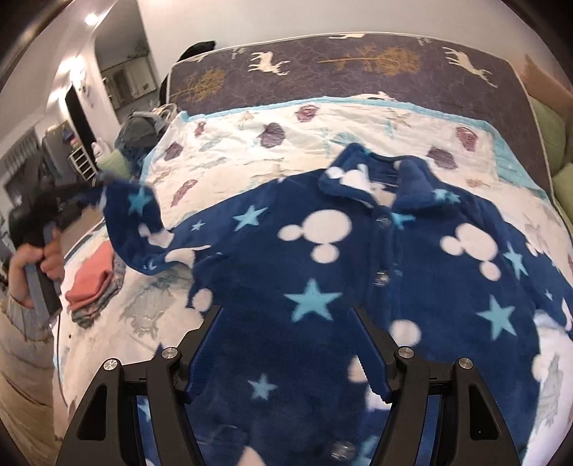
Operator: From this vantage point, how far off is the spot at (x=193, y=115)?
Robot: around 35.8 in
Operator: From this vantage point, how far off is the spot at (x=263, y=294)?
Robot: around 8.1 in
Operator: From this vantage point, how far off is the spot at (x=208, y=91)?
Robot: around 34.5 in
Operator: From this vantage point, how far off is the spot at (x=185, y=382)?
Robot: around 2.5 in
